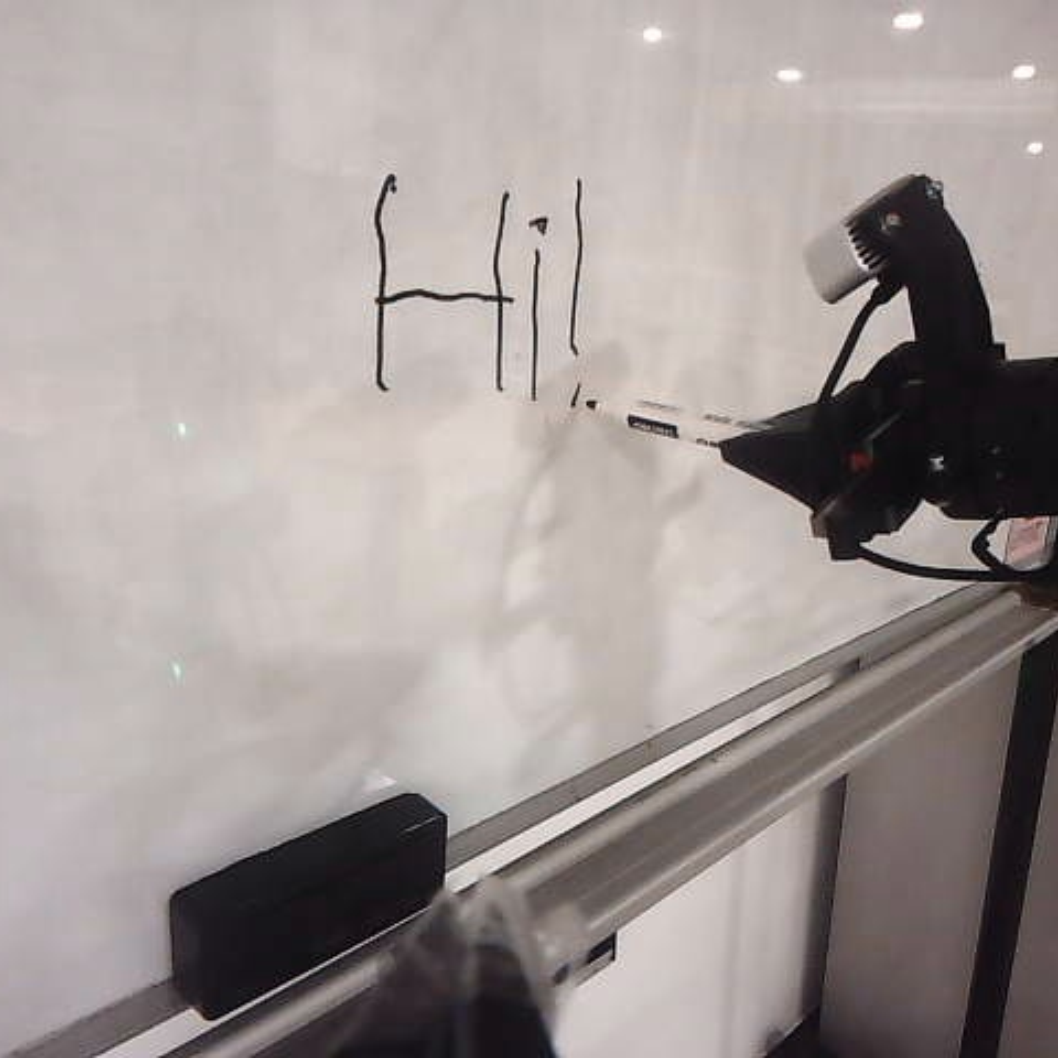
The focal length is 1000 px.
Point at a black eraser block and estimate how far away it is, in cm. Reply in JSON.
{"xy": [309, 898], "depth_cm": 42.6}
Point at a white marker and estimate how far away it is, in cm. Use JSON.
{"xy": [691, 424], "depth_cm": 47.9}
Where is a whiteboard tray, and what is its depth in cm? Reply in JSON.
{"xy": [825, 737], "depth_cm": 72.4}
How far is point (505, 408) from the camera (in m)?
0.471
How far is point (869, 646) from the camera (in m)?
0.832
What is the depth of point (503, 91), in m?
0.425
